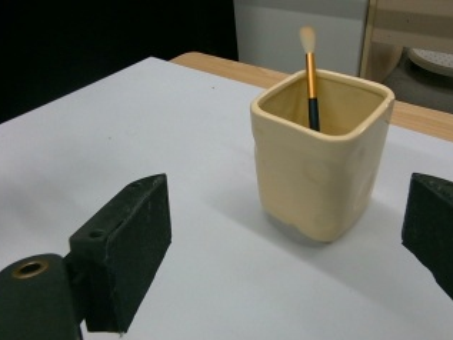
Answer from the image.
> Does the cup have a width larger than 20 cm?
no
